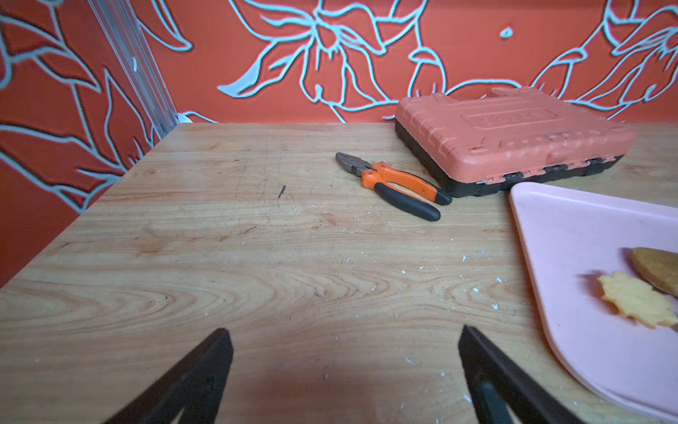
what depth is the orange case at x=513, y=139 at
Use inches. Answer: 11.3in.
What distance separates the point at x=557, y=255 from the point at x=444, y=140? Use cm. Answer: 15.9cm.
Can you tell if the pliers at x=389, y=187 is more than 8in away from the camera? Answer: Yes.
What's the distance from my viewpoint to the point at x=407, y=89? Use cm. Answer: 45.0cm.
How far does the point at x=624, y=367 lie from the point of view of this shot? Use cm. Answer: 16.5cm.
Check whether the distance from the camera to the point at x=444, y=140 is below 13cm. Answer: No.
